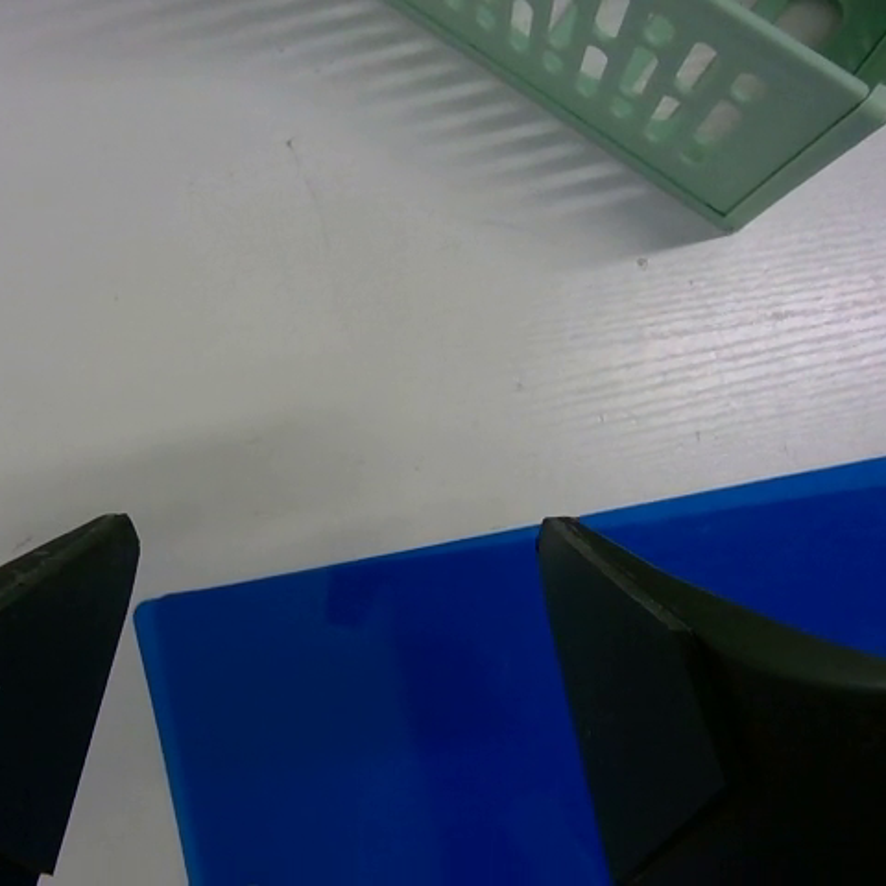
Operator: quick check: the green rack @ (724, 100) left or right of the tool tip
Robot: right
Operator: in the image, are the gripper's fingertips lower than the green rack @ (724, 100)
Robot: yes
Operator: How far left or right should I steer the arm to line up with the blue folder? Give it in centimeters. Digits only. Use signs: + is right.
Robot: 0.6
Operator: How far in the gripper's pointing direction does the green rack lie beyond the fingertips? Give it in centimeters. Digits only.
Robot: 8.7
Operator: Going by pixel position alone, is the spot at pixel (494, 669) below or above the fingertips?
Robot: below
